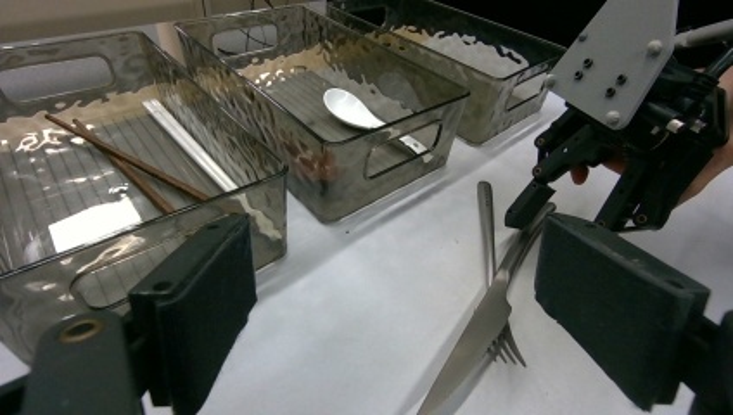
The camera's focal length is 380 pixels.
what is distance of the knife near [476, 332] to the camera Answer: about 224 millimetres
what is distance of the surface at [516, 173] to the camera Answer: about 372 millimetres
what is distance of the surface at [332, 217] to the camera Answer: about 289 millimetres
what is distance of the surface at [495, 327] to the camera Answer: about 224 millimetres
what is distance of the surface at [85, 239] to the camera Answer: about 257 millimetres
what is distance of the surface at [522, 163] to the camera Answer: about 385 millimetres
